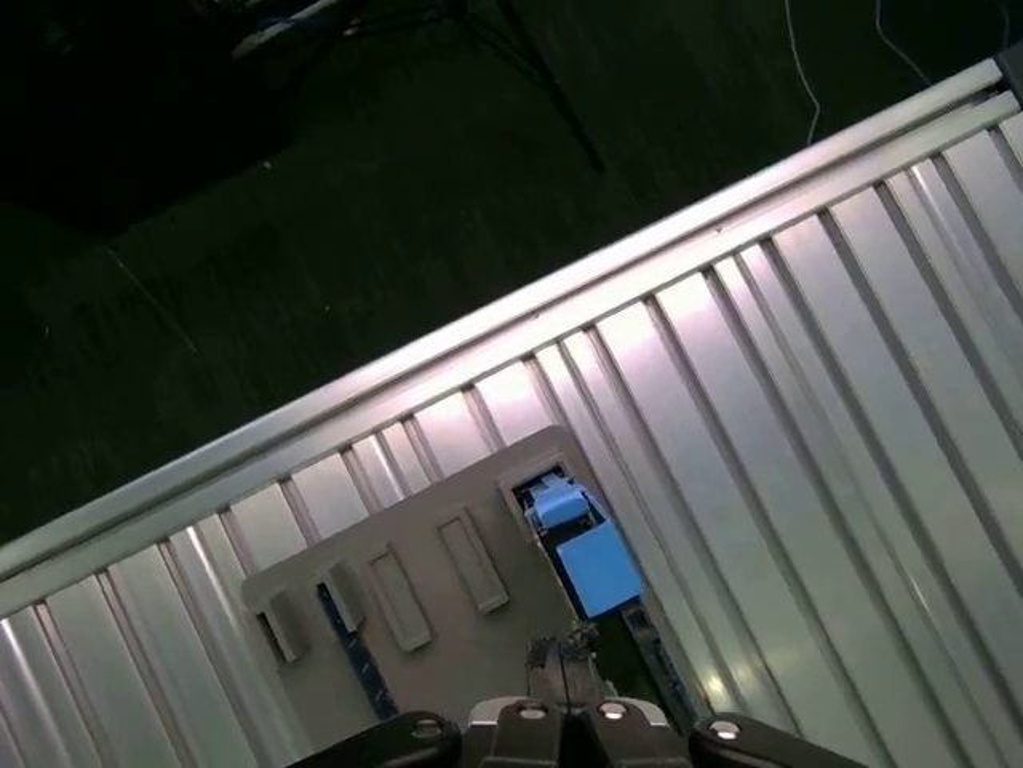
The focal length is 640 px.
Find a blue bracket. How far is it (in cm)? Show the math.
Position in the image: (605, 580)
Edge pixels: (558, 556), (611, 523)
Size in pixels = √((611 - 558)² + (556 - 523)²) = 62 px
Physical size ≈ 2.1 cm
Depth = focal length × physical size / size in pixels = 640 × 2.1 / 62 = 21.7 cm
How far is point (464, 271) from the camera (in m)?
1.137
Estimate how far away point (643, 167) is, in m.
1.144
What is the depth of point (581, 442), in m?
0.365
